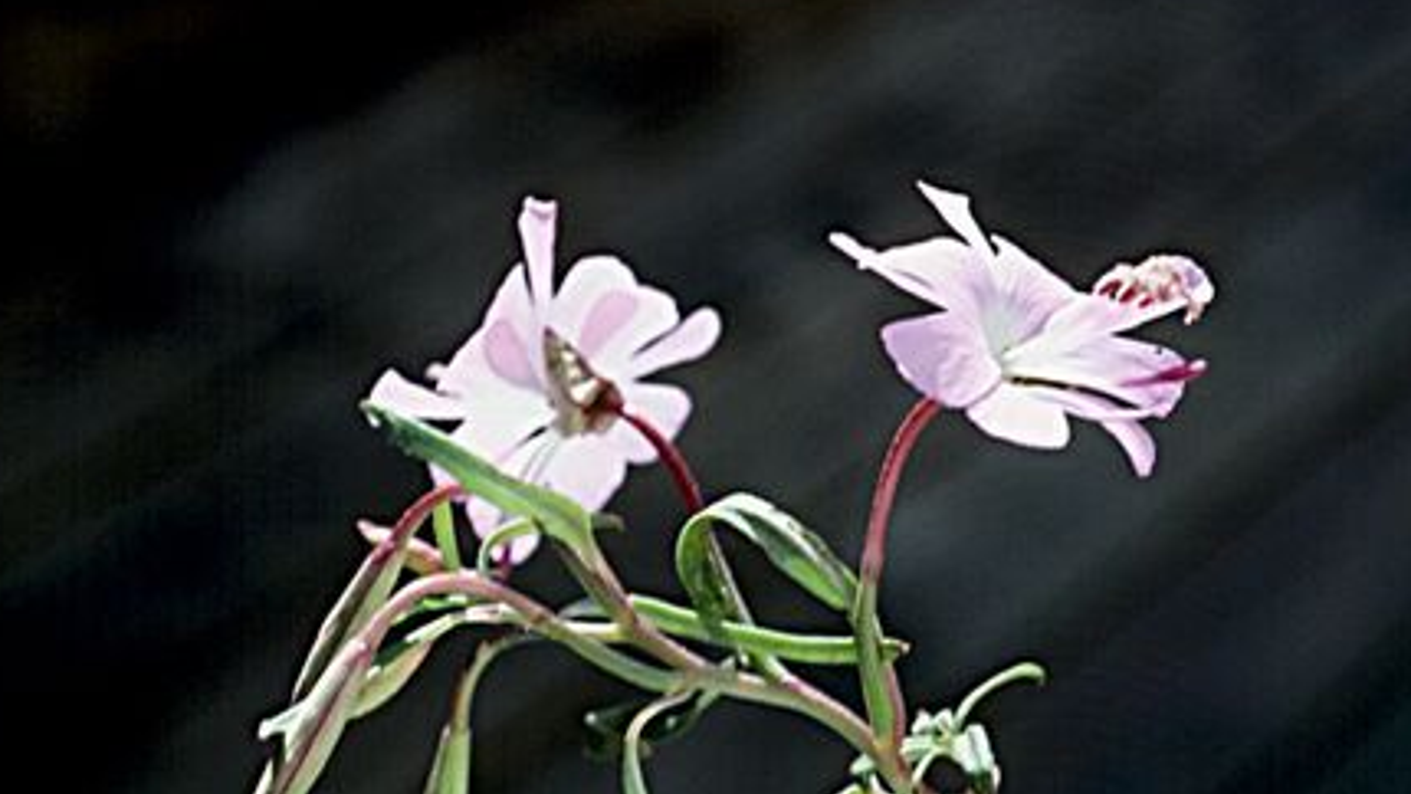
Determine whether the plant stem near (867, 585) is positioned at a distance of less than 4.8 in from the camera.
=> No.
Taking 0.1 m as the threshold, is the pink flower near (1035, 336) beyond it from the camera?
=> Yes.
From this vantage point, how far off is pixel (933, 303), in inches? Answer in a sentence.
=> Relative to the camera, pixel (933, 303) sits at a depth of 8.9 in.
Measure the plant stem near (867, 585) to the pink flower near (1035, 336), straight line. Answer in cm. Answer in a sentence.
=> Between the plant stem near (867, 585) and the pink flower near (1035, 336), the distance is 1.9 cm.
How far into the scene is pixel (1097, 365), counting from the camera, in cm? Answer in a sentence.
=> Looking through the camera, pixel (1097, 365) is about 22.7 cm away.
